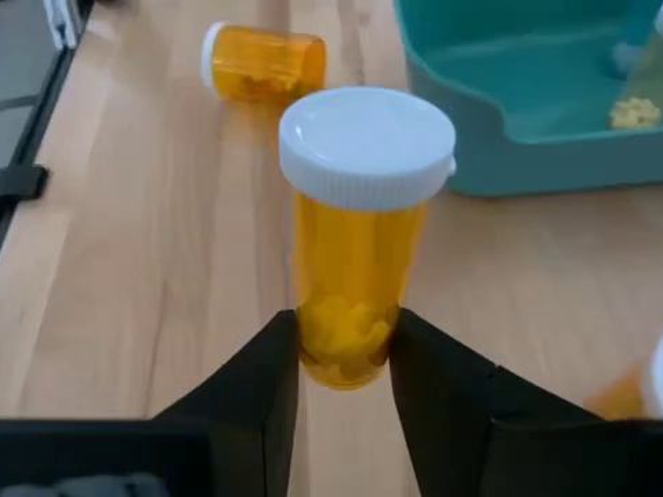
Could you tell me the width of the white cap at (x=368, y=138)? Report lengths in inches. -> 1.0
